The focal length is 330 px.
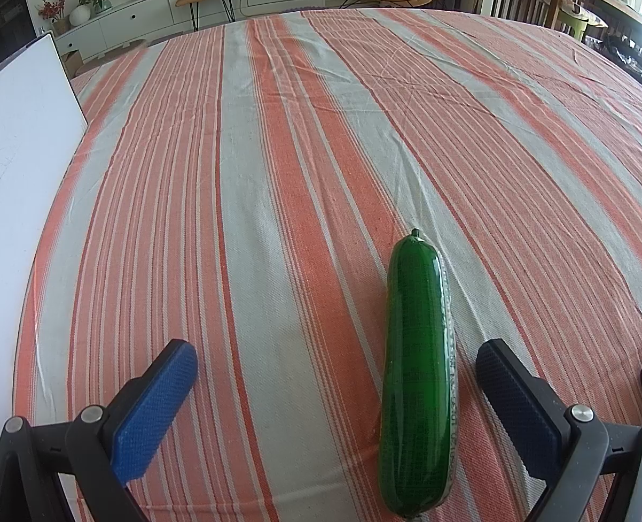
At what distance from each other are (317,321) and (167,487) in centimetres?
8.5

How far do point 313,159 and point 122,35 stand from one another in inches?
105.99

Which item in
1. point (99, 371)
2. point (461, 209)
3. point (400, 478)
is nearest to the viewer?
point (400, 478)

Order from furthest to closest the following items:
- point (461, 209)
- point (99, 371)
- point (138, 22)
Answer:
point (138, 22), point (461, 209), point (99, 371)

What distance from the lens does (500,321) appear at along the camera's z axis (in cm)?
11.5

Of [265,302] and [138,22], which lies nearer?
[265,302]

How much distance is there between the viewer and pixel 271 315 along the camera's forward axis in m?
0.12

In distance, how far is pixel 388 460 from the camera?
79 millimetres

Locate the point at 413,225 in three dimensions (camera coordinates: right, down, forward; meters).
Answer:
(0.041, -0.016, 0.143)

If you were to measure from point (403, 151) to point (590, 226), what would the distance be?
0.390ft

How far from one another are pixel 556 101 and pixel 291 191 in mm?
267

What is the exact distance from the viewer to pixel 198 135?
19.0cm

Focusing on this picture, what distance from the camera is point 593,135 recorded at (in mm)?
193

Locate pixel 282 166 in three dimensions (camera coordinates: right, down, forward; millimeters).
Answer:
(-20, -49, 168)

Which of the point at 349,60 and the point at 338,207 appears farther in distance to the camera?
the point at 349,60

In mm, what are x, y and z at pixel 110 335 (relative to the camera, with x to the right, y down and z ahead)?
(-90, 32, 117)

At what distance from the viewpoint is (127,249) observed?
0.465 feet

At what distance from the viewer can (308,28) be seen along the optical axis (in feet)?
1.02

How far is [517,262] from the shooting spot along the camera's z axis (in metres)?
0.13

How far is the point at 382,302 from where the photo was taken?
0.12m

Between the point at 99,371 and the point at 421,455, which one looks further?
the point at 99,371

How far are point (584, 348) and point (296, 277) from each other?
128 mm

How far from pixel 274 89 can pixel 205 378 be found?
202mm
